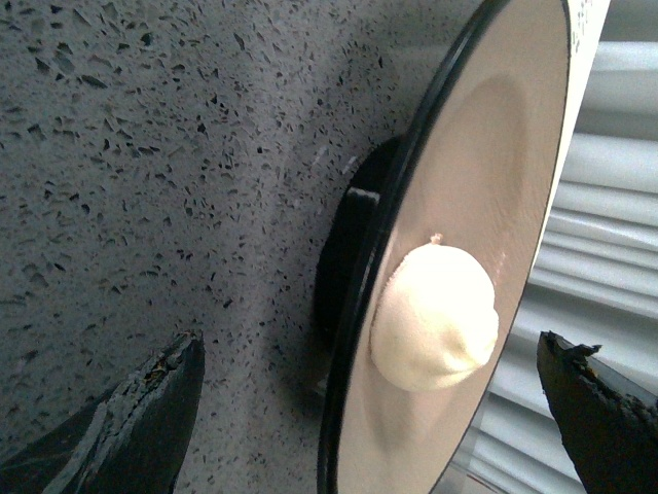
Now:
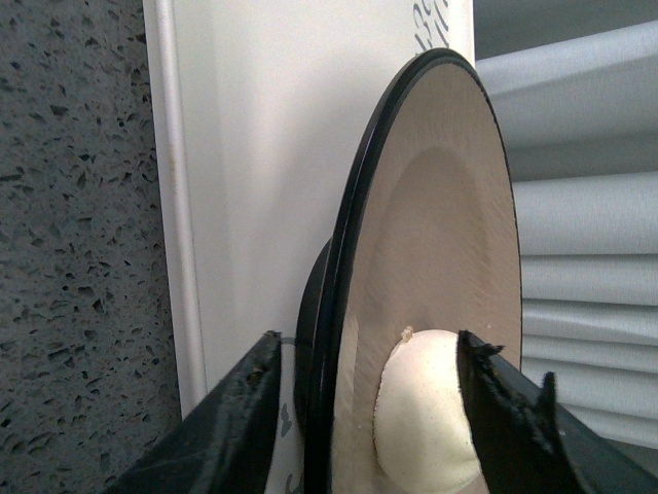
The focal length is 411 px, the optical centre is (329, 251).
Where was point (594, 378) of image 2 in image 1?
[606, 267]
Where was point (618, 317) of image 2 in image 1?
[634, 232]
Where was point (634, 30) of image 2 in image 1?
out of view
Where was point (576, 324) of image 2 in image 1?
[606, 233]
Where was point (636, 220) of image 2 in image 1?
out of view
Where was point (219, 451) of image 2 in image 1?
on the gripper
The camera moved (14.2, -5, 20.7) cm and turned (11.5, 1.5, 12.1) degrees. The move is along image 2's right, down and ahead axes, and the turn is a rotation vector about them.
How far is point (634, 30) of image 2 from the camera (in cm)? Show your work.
Same point in image 1: out of view, so can't triangulate
Estimated depth ≈ 28.0 cm
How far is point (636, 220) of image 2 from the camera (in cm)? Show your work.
Same point in image 1: out of view, so can't triangulate
Estimated depth ≈ 29.2 cm
